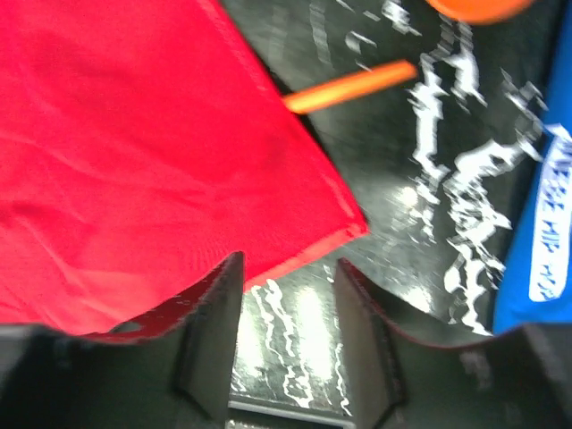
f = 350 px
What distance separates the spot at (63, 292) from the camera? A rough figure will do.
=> Approximately 32 cm.
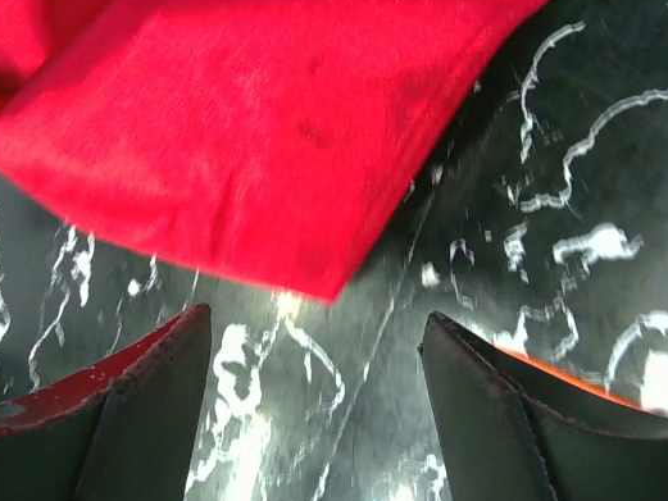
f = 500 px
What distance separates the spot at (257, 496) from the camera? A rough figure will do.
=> Approximately 23 cm.
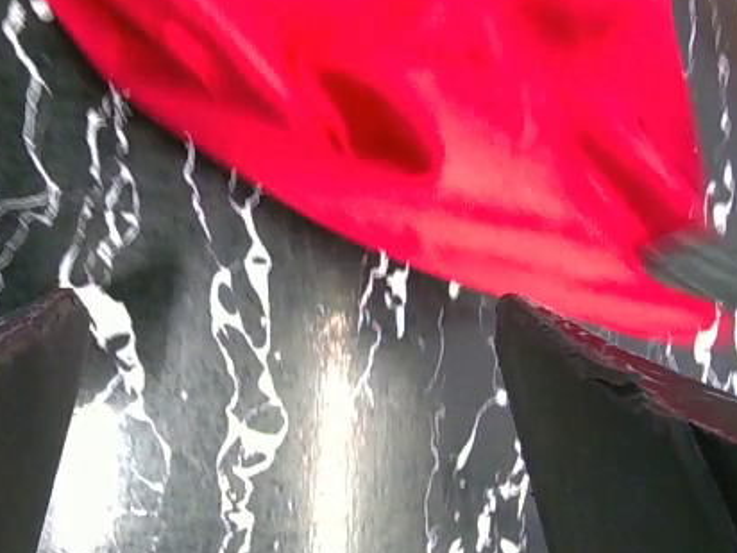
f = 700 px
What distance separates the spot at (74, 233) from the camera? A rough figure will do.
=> Approximately 23 cm.
